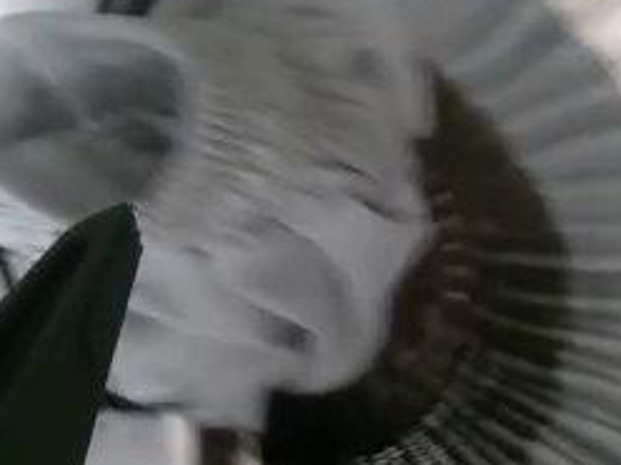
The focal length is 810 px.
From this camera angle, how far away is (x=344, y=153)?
0.199 m

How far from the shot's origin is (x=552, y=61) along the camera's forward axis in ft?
1.515

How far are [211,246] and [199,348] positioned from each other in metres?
0.034

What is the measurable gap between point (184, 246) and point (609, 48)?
0.304 metres

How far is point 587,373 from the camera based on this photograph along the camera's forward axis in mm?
581

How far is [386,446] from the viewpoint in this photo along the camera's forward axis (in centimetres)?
71.1

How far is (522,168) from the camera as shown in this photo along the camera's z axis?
22.73 inches

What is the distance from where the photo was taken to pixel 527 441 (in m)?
0.619

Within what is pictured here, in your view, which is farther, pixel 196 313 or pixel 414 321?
pixel 414 321

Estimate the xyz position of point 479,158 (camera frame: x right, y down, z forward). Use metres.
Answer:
(0.128, -0.056, 0.605)

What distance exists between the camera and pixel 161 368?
22.5 centimetres

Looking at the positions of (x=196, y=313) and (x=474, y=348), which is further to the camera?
(x=474, y=348)

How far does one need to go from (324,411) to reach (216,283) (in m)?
0.508

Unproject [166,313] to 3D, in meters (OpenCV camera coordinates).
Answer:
(-0.038, 0.022, 0.218)

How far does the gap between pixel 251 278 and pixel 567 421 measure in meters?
0.454

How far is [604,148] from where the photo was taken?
481 mm

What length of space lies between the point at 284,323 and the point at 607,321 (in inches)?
15.91

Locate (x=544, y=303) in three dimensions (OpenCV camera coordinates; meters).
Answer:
(0.186, 0.056, 0.626)

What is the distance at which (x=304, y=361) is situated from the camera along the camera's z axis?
0.235 metres

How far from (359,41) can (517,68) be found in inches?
11.78
